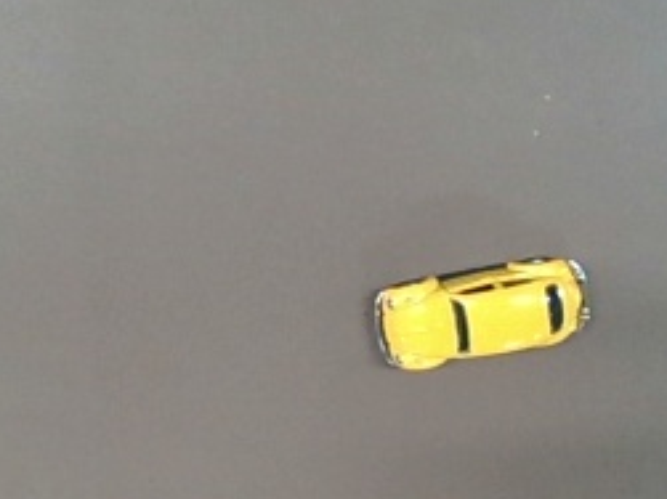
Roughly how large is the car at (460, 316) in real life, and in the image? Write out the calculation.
Actual size: about 11.1 cm
Endpoints: (378, 333), (584, 293)
Size in the image = sqrt((584 - 378)^2 + (333 - 293)^2) = 210 px
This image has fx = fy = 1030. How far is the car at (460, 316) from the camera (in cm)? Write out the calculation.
Depth = focal length * actual size / size in the image = 1030 * 11.1 / 210 = 54.4 cm
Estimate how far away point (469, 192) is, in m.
0.56
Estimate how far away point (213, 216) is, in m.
0.56
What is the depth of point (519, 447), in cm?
58.7
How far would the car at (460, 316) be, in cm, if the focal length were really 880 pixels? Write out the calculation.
Depth = focal length * actual size / size in the image = 880 * 11.1 / 210 = 46.5 cm
